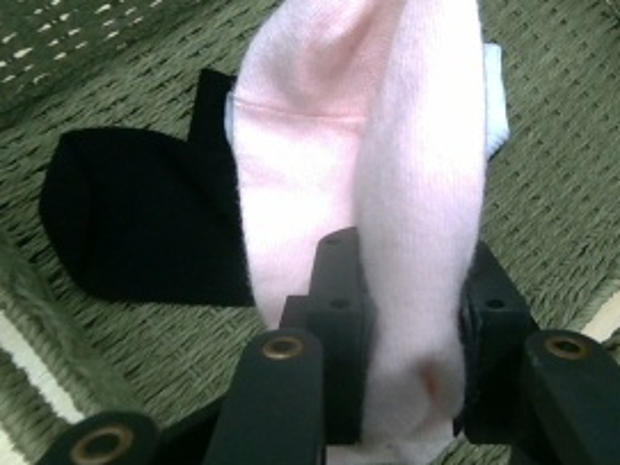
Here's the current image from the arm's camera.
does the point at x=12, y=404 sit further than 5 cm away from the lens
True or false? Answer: true
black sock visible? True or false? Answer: true
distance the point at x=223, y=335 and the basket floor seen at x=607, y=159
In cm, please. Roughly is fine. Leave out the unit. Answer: 25
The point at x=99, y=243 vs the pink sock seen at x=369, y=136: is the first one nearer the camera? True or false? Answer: false
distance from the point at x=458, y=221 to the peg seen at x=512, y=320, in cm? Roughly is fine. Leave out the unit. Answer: not in the image
